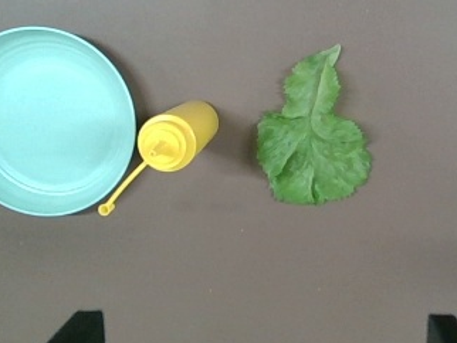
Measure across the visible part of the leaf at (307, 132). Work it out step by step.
Real size: about 13.9 cm
Edges: (291, 74), (326, 200)
Size in pixels = sqrt((326 - 291)^2 + (200 - 74)^2) = 131 px
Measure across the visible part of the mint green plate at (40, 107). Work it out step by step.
Real size: about 19.7 cm
Edges: (41, 27), (41, 214)
Size in pixels = 214 - 27 = 187 px
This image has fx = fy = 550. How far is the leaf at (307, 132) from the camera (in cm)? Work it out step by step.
Depth = focal length * real size / size in pixels = 550 * 13.9 / 131 = 58.4 cm
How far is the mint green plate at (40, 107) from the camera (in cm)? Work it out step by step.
Depth = focal length * real size / size in pixels = 550 * 19.7 / 187 = 57.9 cm
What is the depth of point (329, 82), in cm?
55.9
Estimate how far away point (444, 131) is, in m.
0.583
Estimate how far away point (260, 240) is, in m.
0.606
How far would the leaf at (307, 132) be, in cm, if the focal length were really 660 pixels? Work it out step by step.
Depth = focal length * real size / size in pixels = 660 * 13.9 / 131 = 70.0 cm
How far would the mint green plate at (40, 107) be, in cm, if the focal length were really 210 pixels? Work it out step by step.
Depth = focal length * real size / size in pixels = 210 * 19.7 / 187 = 22.1 cm
